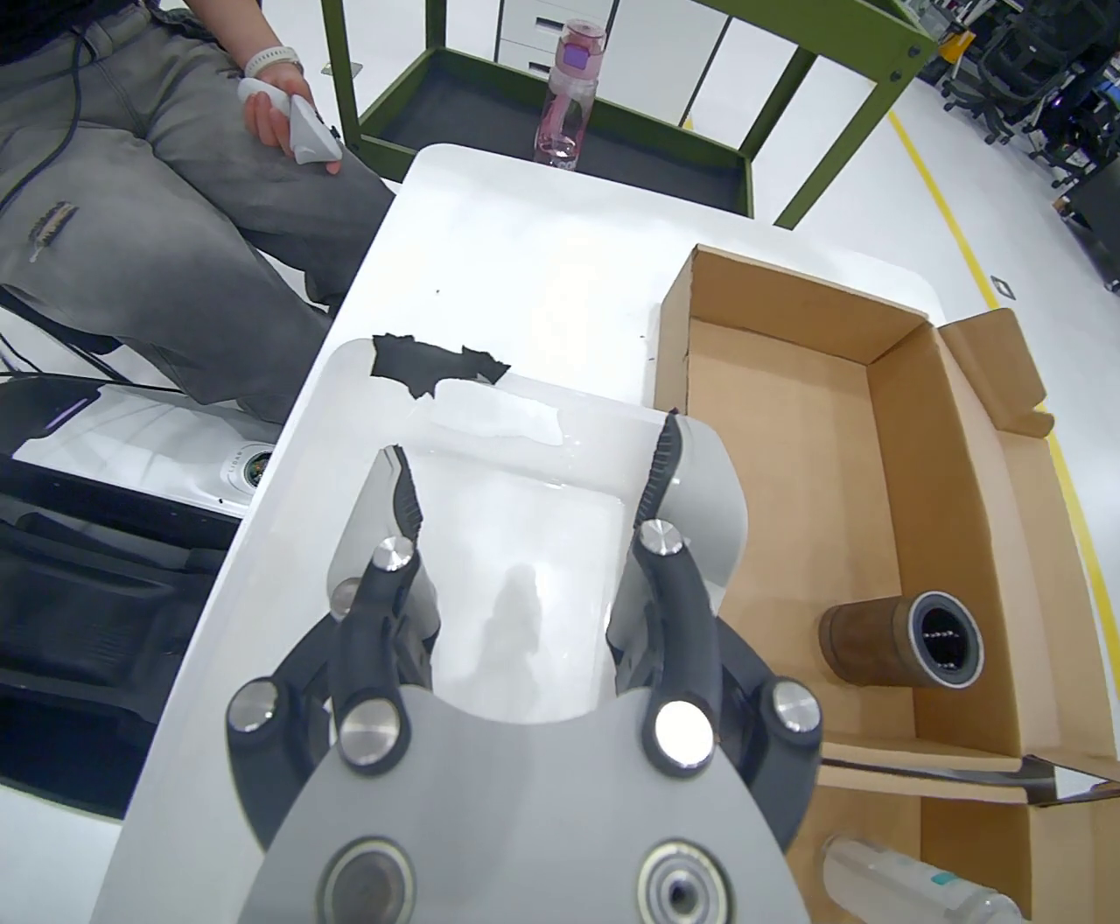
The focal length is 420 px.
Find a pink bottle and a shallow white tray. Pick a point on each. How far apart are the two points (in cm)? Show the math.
Pink bottle: at (566, 94), depth ~ 61.4 cm
Shallow white tray: at (488, 524), depth ~ 27.8 cm
Offset across the image ~ 59.0 cm
Depth offset = 61.4 - 27.8 = 33.6 cm
Straight-line distance = sqrt(offset across the image**2 + depth offset**2) = sqrt(59.0**2 + 33.6**2) = 67.9 cm
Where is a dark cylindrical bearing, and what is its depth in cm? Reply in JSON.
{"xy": [899, 640], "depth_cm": 21.4}
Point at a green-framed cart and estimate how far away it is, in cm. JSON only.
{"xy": [803, 26], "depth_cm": 38.5}
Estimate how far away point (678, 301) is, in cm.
32.1
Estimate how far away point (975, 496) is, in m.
0.263
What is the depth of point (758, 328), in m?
0.370
